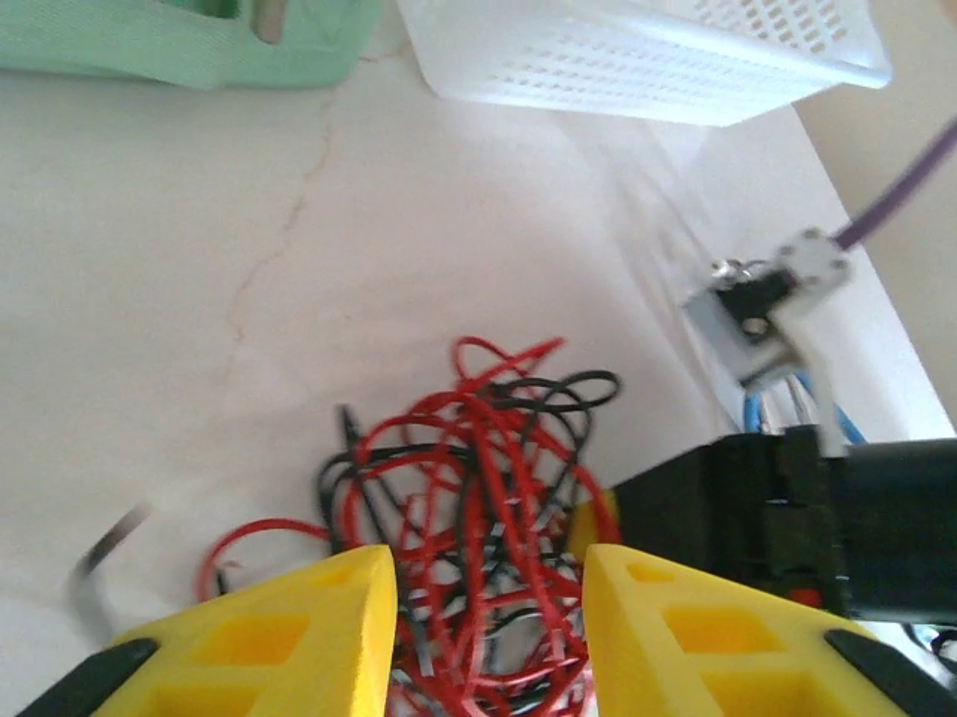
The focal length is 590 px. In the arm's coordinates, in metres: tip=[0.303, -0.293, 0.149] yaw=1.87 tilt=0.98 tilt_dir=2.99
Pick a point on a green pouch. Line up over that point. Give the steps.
Green pouch: at (195, 44)
Spot straight below the gripper: (274, 591)
Gap right in the image ≈ -0.060 m
Gap up in the image ≈ 0.166 m
Image right, in the arm's axes = (cos(yaw), sin(yaw)) = (cos(1.87), sin(1.87)) = (-0.295, 0.956)
Image up, in the arm's axes = (-sin(yaw), cos(yaw)) = (-0.956, -0.295)
Move = gap right × image right + gap up × image up = -0.060 × (-0.295, 0.956) + 0.166 × (-0.956, -0.295) = (-0.141, -0.106) m
New position = tip + move = (0.303, -0.293) + (-0.141, -0.106) = (0.162, -0.399) m
Length of the move = √((-0.141)² + (-0.106)²) = 0.176 m
Lined up already (within 0.02 m)? 0.176 ≥ 0.02, so no
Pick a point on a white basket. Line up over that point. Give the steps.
White basket: at (679, 60)
Spot straight below the gripper: (274, 591)
Gap right in the image ≈ 0.142 m
Gap up in the image ≈ 0.242 m
Image right, in the arm's axes = (cos(yaw), sin(yaw)) = (cos(1.87), sin(1.87)) = (-0.295, 0.956)
Image up, in the arm's axes = (-sin(yaw), cos(yaw)) = (-0.956, -0.295)
Move = gap right × image right + gap up × image up = 0.142 × (-0.295, 0.956) + 0.242 × (-0.956, -0.295) = (-0.273, 0.064) m
New position = tip + move = (0.303, -0.293) + (-0.273, 0.064) = (0.030, -0.229) m
Length of the move = √((-0.273)² + 0.064²) = 0.280 m
Lined up already (within 0.02 m)? 0.280 ≥ 0.02, so no
